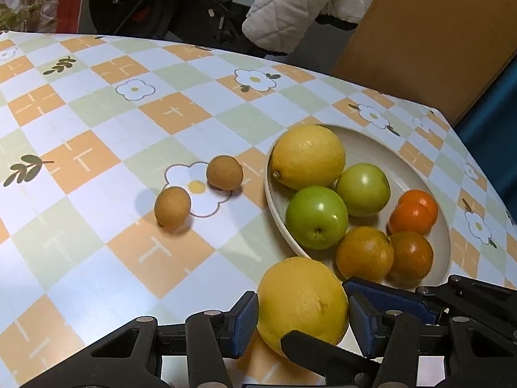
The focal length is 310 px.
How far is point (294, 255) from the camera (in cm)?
23.5
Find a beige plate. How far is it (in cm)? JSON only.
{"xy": [361, 148], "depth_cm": 32.8}
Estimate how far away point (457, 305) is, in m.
0.146
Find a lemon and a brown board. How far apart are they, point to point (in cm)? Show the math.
Lemon: at (308, 155), depth ≈ 23.2 cm
Brown board: at (452, 14), depth ≈ 45.7 cm
Difference in the image plane ≈ 48.1 cm
Depth difference = 45.7 − 23.2 = 22.5 cm
Straight-line distance = √(difference in the image plane² + depth difference²) = √(48.1² + 22.5²) = 53.1 cm
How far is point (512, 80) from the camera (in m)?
0.493
